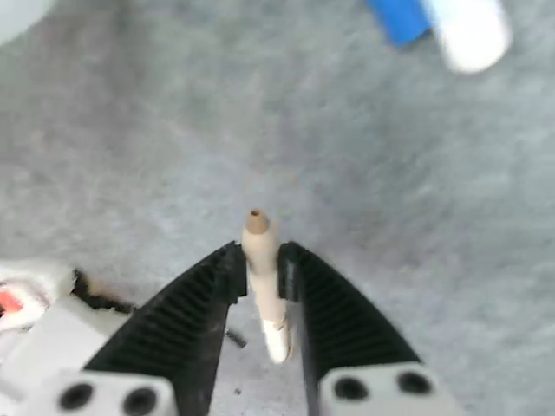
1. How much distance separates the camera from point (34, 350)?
203 millimetres
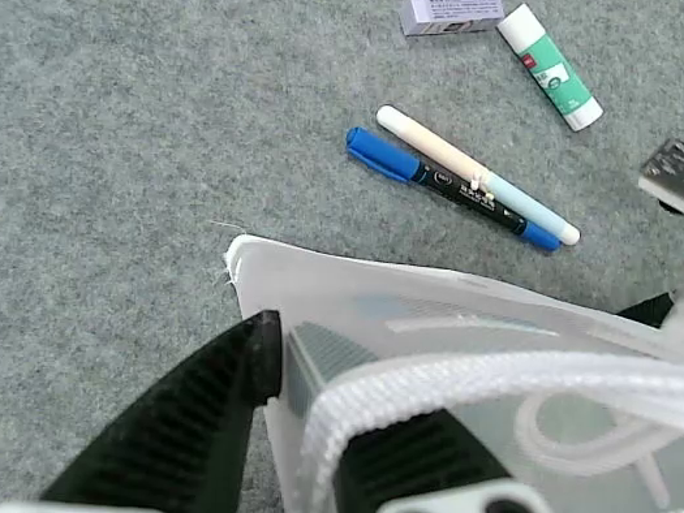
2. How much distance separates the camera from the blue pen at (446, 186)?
305 millimetres
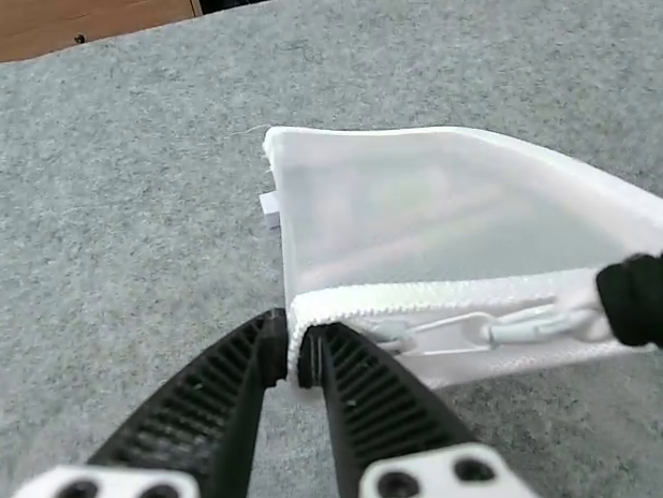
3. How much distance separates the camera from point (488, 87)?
352 millimetres
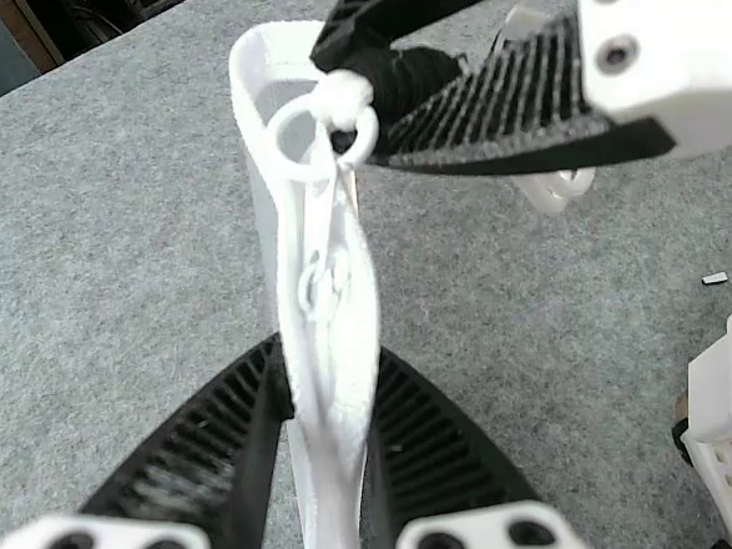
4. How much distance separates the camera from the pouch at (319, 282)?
119 millimetres
